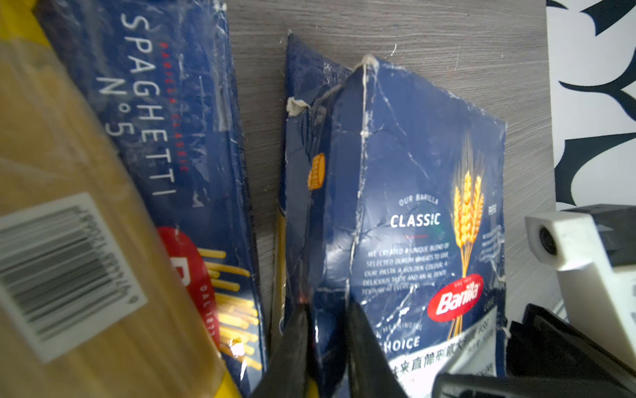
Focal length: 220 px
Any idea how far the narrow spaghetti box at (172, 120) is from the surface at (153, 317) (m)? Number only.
0.072
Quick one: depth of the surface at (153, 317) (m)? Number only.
0.079
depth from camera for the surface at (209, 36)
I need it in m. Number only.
0.101
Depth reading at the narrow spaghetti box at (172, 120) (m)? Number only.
0.095
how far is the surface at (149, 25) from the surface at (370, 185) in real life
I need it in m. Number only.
0.108
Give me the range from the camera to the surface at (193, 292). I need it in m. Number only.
0.102
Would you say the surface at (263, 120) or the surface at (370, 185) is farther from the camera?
surface at (263, 120)
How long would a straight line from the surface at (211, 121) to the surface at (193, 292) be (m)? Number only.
0.074
